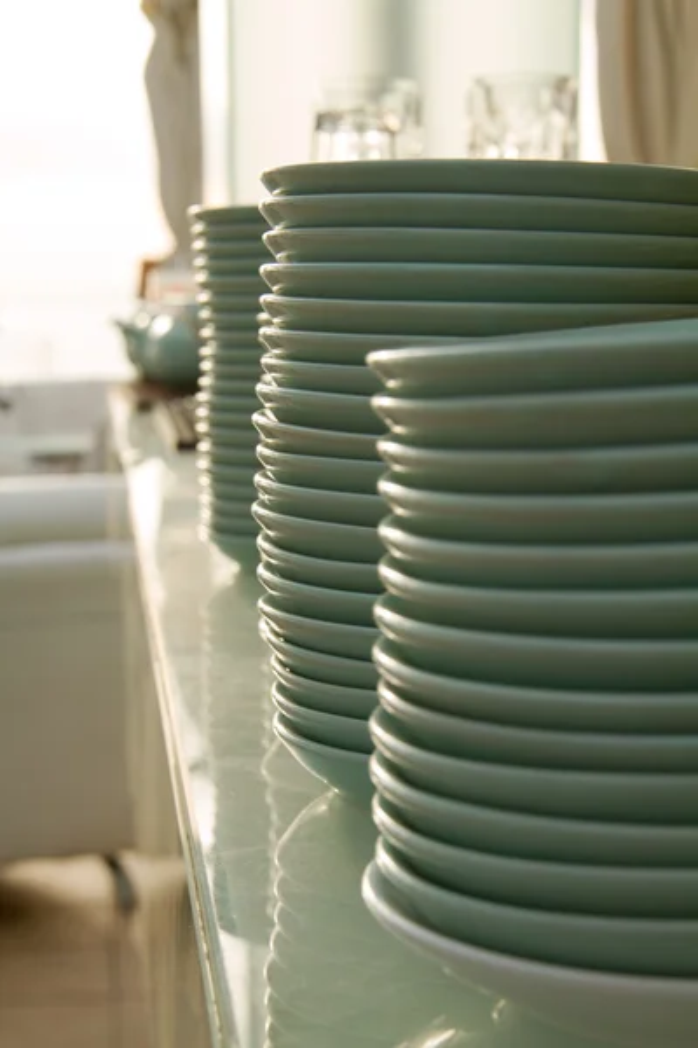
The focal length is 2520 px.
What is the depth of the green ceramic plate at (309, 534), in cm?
114.3
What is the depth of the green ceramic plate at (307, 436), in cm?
114.6
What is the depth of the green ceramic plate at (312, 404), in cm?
115.3
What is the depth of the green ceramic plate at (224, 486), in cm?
175.5
